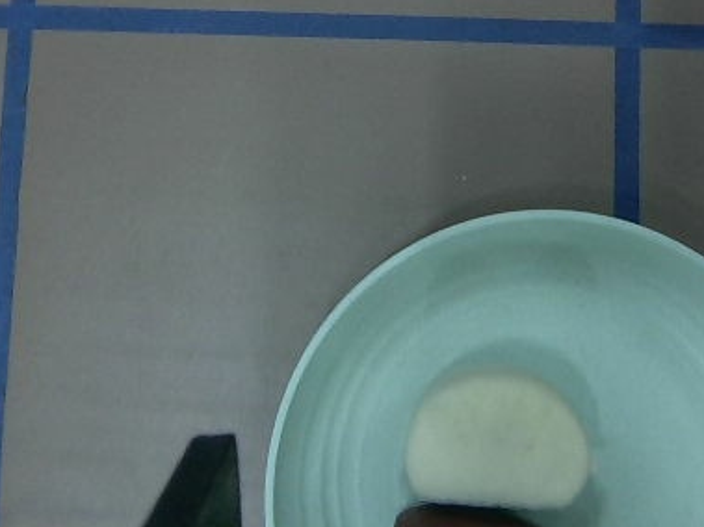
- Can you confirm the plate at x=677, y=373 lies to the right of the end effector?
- yes
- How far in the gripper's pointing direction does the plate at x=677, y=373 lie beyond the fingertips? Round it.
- Only counting the approach direction, the plate at x=677, y=373 is forward of the fingertip plane by 0.16 m.
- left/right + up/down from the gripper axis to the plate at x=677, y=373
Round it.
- In the end effector's frame, pointing the fingers straight at the plate at x=677, y=373 calls for a shift of 0.08 m right and 0.05 m down.
